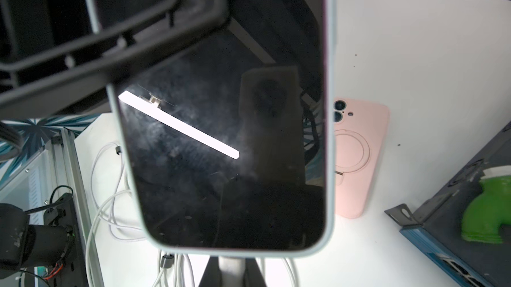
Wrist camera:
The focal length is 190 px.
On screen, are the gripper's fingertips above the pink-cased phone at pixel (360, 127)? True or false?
False.
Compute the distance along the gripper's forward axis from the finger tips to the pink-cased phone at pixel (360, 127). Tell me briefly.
185 mm ahead.
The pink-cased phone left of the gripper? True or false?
False.
